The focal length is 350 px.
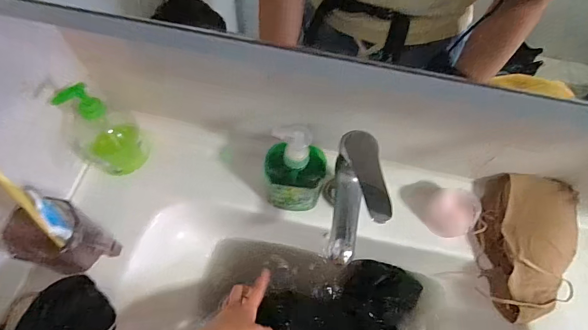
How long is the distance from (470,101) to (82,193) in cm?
57.2

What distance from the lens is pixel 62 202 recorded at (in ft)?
1.39

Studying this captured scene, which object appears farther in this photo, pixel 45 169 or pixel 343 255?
pixel 45 169

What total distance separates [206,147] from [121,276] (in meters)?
0.23

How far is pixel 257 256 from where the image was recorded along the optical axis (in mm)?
602

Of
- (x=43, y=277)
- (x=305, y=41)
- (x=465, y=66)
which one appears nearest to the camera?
(x=43, y=277)

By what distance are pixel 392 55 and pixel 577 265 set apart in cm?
42.8

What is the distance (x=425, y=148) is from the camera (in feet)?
1.73

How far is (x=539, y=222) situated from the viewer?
1.547ft

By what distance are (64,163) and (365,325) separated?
500mm

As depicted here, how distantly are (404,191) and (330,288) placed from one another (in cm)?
20.1

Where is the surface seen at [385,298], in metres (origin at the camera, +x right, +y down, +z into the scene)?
(0.145, 0.213, 0.559)

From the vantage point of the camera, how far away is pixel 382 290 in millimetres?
562

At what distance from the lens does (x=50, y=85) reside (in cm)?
44.8

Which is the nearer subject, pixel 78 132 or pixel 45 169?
pixel 45 169

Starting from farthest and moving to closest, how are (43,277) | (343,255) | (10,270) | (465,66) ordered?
1. (465,66)
2. (43,277)
3. (10,270)
4. (343,255)

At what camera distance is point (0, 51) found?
14.97 inches

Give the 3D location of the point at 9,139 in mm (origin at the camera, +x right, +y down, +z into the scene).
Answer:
(-332, -29, 410)

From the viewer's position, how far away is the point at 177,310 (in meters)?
0.54

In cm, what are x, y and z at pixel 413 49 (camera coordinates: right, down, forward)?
(20.3, -19.7, 59.6)

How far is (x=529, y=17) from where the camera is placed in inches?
19.93

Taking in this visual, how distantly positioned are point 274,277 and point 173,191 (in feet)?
0.72

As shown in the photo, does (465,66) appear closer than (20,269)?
No
